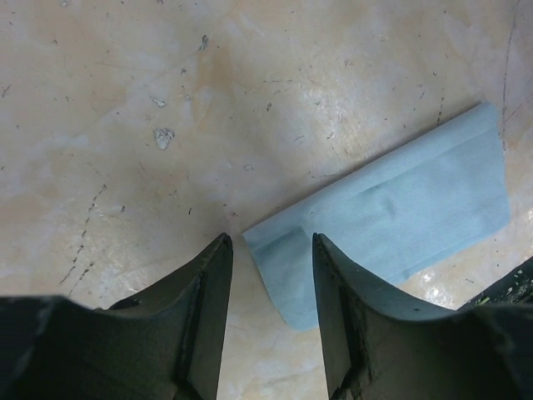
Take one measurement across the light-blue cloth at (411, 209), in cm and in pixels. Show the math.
Actual size ≈ 14.0 cm
Endpoints: (265, 287), (503, 160)
Apparent size = √((503 - 265)² + (287 - 160)²) = 270 px
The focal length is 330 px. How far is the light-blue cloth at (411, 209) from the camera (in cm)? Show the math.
Distance = focal length × actual size / apparent size = 330 × 14.0 / 270 = 17.1 cm
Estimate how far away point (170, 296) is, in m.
0.08
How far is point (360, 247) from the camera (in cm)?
16.3
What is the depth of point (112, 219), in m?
0.14
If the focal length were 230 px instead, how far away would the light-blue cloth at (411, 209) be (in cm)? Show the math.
Distance = focal length × actual size / apparent size = 230 × 14.0 / 270 = 11.9 cm
